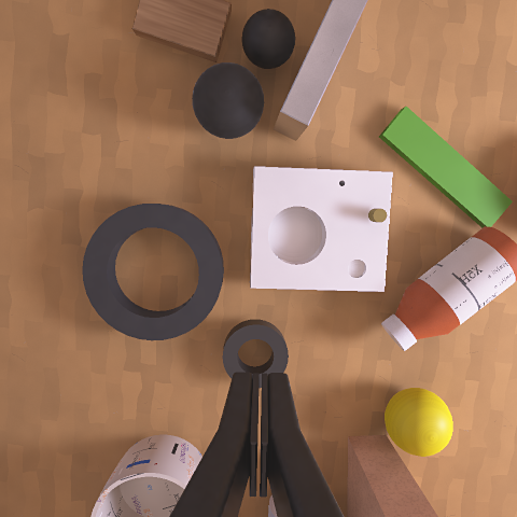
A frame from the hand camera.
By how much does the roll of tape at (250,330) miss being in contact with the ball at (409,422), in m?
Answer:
Around 0.097 m.
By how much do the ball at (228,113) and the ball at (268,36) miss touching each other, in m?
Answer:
Around 0.010 m.
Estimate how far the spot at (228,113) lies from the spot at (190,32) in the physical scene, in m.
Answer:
Around 0.086 m.
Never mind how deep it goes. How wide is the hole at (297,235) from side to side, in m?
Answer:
Around 0.049 m.
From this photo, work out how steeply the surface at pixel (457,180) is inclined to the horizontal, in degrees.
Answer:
Around 0 degrees.
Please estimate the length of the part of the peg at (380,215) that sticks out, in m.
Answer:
Around 0.014 m.
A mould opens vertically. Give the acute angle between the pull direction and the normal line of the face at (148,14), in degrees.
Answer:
Around 0 degrees.
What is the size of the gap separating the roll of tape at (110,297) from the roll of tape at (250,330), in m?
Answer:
Around 0.027 m.
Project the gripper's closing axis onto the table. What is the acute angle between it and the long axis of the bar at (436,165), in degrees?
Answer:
Around 38 degrees.
